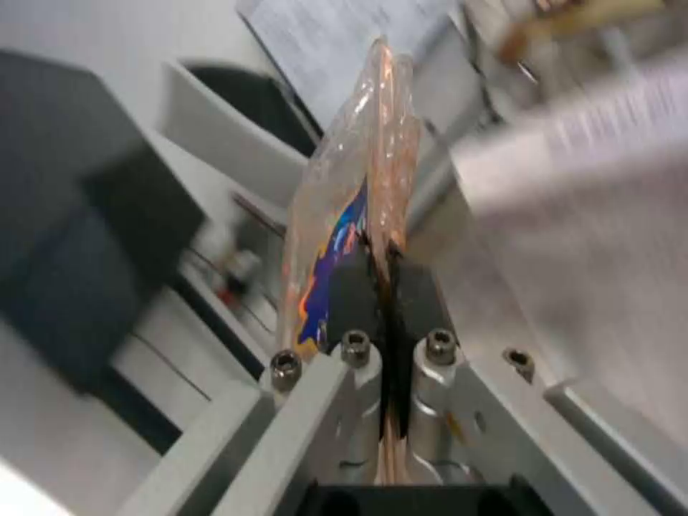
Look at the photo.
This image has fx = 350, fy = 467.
If I drew a straight line from the spot at (243, 31) to the spot at (503, 42), how long would it be? Measure in centimetres. Leave out the unit.
171

How far away from the viewer does the spot at (286, 28) sit? Measure in centimetres. Leave out the unit.
245

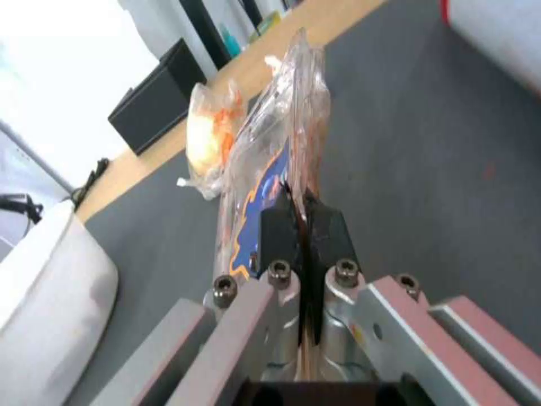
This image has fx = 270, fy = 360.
If I drew a straight line from the spot at (466, 55) to the spot at (377, 94), how long would it be? Measure in centimetres. Leave out the unit.
7

How far away from the viewer does the spot at (466, 55) sit? Measure in centimetres. Leave out the unit.
23

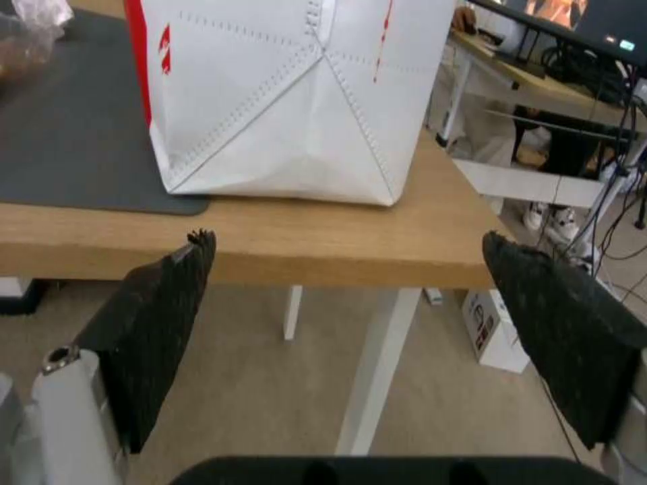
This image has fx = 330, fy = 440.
If I drew a straight line from the spot at (499, 95) to the spot at (603, 326), how long would it be? Measure in centimetres. Leave out the unit.
127

How far away from the viewer does the spot at (94, 352) sit? Measure in centimetres. Leave out the unit.
7

